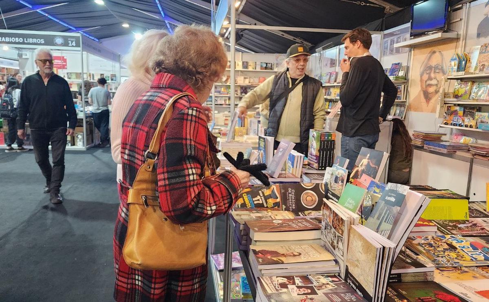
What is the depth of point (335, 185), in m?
1.436
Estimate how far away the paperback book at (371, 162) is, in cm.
146.5
